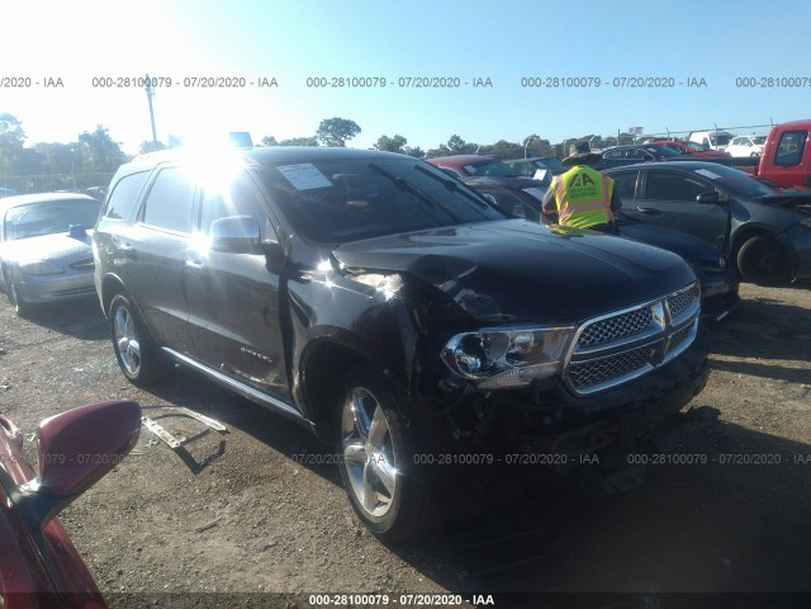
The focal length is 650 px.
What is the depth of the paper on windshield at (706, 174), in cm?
811.7
